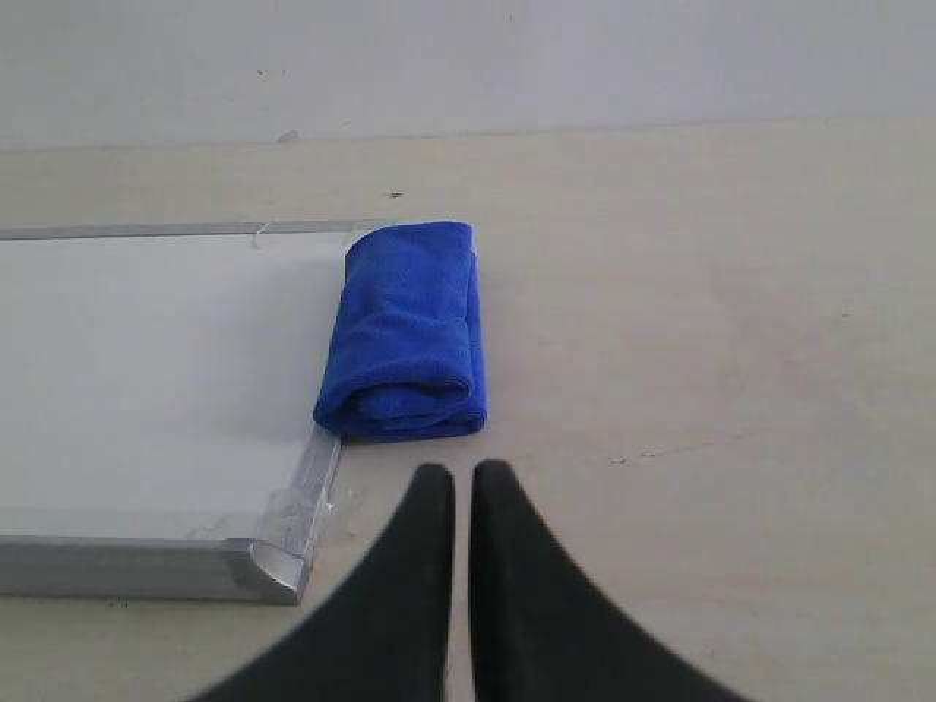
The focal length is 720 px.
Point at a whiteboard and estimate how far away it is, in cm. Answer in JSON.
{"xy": [164, 351], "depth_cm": 43.2}
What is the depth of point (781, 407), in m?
0.36
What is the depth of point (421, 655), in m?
0.07
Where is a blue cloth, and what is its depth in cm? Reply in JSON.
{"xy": [404, 372], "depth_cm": 34.3}
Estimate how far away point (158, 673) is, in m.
0.27
